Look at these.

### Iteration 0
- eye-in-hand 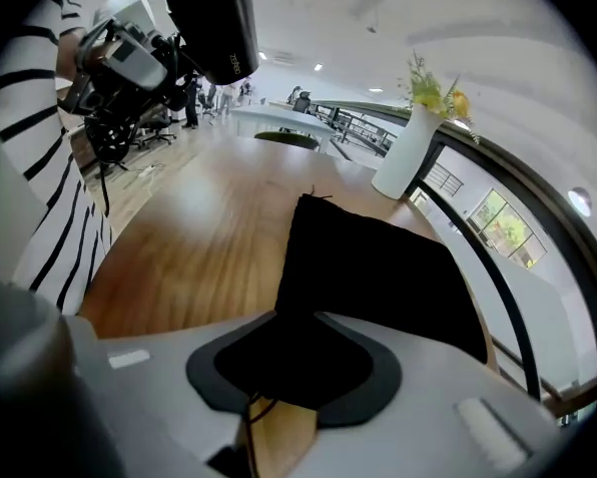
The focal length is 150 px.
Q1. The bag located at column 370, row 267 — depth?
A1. 15.8 cm.


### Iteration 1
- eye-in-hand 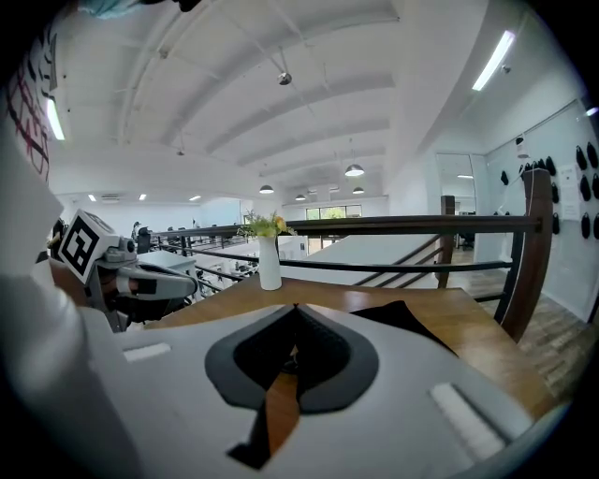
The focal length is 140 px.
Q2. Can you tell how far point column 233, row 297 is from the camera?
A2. 55.4 cm.

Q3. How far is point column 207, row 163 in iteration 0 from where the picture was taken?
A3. 27.0 cm.

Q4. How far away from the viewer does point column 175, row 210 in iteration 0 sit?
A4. 17.0 cm.

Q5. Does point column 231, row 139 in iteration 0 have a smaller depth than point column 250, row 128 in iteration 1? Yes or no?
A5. Yes.

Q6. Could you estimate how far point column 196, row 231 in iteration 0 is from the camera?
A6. 15.8 cm.

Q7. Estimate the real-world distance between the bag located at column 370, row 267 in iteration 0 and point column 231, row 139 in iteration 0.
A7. 51.4 cm.

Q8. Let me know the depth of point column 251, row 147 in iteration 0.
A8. 37.9 cm.

